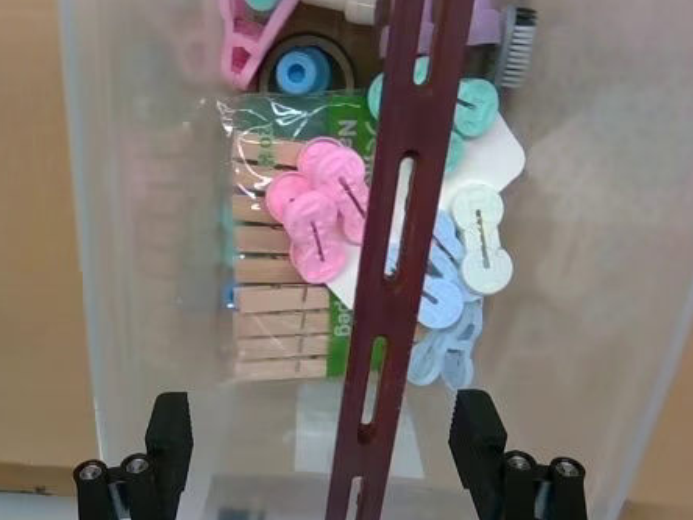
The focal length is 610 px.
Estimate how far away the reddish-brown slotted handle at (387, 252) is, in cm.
16.2
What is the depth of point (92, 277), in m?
0.198
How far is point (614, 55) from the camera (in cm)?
28.7
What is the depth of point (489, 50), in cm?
28.1
